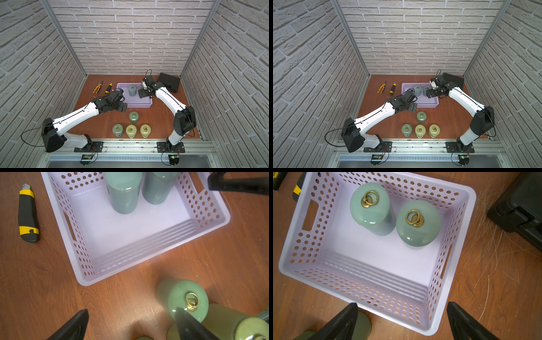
The side-to-side move that centers the gripper on the holey purple plastic basket near (472, 198) is 11.6 centimeters right.
The side-to-side move that centers the gripper on the shiny blue-green tea canister near (369, 205) is 6.1 centimeters left.
To be level with the shiny blue-green tea canister near (369, 205), the gripper must still advance 12.1 centimeters.
Projected onto the approach axis, the distance from the fingertips to the holey purple plastic basket near (472, 198) comes to 12.2 centimeters.
